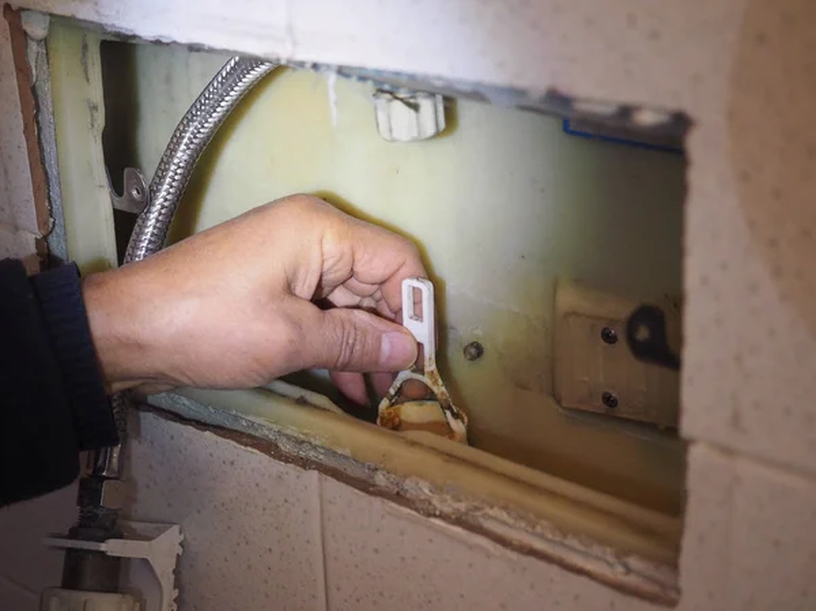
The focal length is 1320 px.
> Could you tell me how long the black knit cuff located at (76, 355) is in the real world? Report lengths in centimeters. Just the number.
9
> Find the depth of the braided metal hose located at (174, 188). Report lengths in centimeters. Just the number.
71
